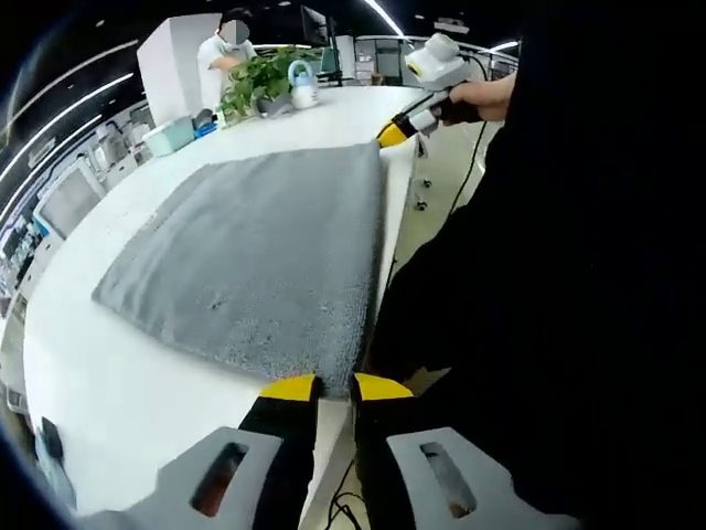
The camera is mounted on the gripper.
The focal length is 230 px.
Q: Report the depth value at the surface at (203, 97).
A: 215.5 cm.
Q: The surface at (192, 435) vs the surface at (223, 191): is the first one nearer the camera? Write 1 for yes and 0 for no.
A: 1
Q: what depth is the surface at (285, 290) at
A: 16.7 cm.
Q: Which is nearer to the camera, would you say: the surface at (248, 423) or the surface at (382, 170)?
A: The surface at (248, 423).
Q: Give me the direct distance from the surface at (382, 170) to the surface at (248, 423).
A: 30.9 cm.
